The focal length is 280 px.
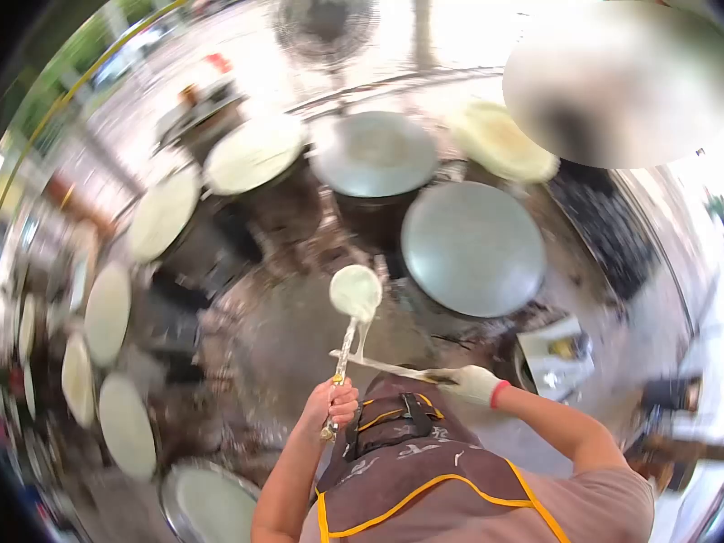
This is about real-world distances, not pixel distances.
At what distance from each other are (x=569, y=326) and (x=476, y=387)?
75.5cm

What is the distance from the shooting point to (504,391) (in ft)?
1.352

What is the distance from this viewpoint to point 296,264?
1.590 meters

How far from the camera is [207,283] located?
113.1 centimetres

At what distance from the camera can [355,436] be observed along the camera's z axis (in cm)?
45.7

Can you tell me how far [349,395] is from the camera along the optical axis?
0.399 m

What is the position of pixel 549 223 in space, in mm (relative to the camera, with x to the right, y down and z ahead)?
(1305, -344, 1603)

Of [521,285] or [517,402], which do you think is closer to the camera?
[517,402]

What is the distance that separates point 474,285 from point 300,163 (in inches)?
27.10

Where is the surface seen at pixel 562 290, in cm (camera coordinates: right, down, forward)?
(141.9, 12.8, 160.4)

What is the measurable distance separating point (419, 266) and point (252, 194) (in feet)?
2.171

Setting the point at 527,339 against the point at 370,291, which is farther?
the point at 527,339

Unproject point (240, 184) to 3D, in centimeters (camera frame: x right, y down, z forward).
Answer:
(-41.1, -29.0, 84.1)

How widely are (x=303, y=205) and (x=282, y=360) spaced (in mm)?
843

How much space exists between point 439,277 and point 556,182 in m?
1.598

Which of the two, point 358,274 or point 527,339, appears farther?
point 527,339

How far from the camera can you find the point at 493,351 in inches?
39.39

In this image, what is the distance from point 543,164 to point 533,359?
717mm

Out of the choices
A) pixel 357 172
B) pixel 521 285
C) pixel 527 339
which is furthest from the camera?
pixel 527 339

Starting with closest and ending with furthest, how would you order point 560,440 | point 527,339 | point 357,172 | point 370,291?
point 560,440
point 370,291
point 357,172
point 527,339

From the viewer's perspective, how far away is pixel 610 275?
1.262 m

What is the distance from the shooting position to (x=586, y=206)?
4.921 feet

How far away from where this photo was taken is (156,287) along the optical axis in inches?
39.01
